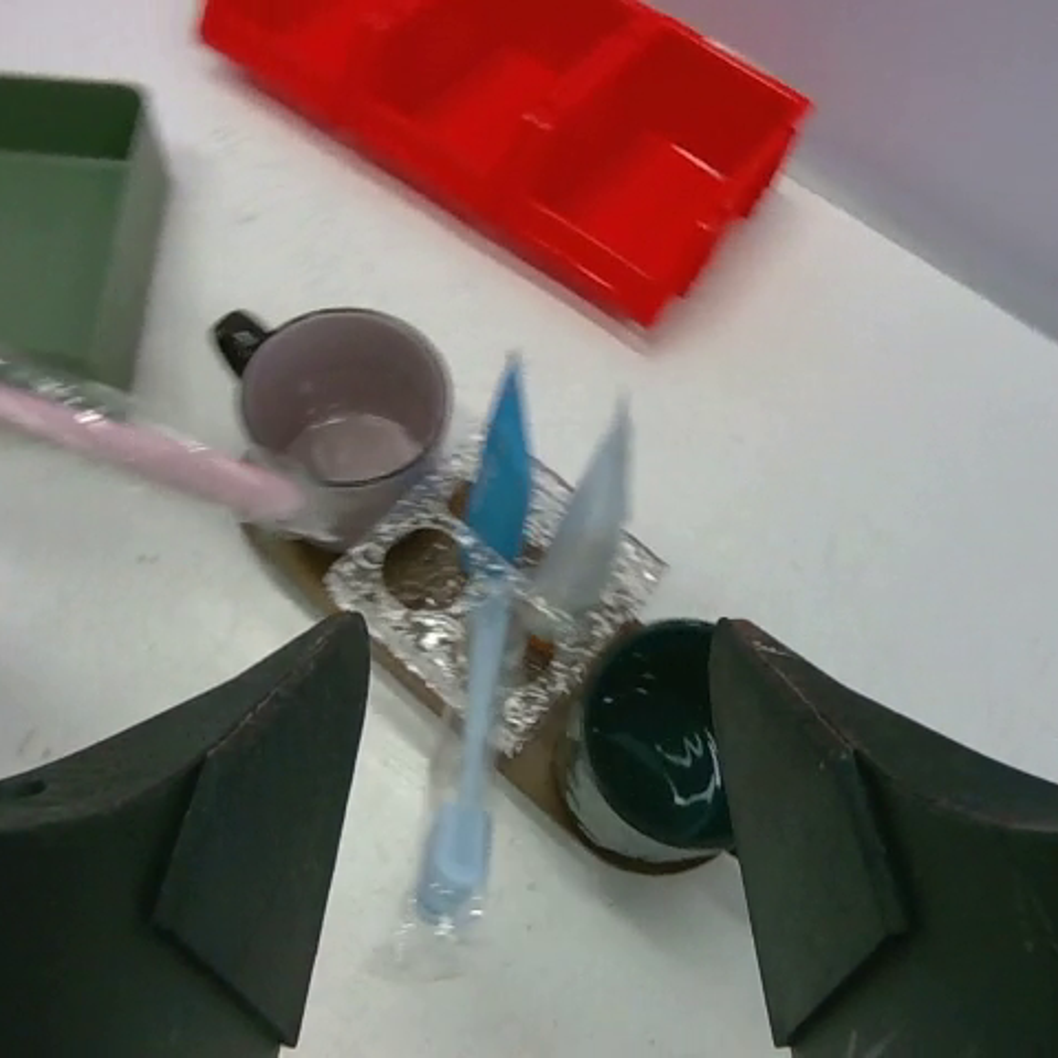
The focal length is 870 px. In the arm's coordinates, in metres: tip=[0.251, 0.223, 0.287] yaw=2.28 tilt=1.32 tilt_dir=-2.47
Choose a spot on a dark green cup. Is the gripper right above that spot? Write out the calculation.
Dark green cup: at (642, 781)
Going straight down, the gripper lands at: (480, 776)
Gap right in the image ≈ 0.084 m
Gap up in the image ≈ 0.021 m
Image right, in the arm's axes = (cos(yaw), sin(yaw)) = (cos(2.28), sin(2.28)) = (-0.651, 0.759)
Image up, in the arm's axes = (-sin(yaw), cos(yaw)) = (-0.759, -0.651)
Move = gap right * image right + gap up * image up = 0.084 * (-0.651, 0.759) + 0.021 * (-0.759, -0.651) = (-0.071, 0.050) m
Goal = tip + move = (0.251, 0.223) + (-0.071, 0.050) = (0.180, 0.273) m
Distance to move = sqrt((-0.071)^2 + 0.050^2) = 0.087 m
Lined up (within 0.02 m)? 0.087 >= 0.02, so no
